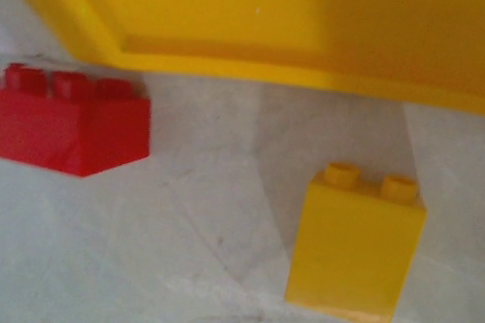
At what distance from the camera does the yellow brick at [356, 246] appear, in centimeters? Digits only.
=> 10.2
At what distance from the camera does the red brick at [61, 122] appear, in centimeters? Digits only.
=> 9.4
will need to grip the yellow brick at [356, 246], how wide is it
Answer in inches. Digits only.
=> 1.2
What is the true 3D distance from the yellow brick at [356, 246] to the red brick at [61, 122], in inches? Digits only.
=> 3.2
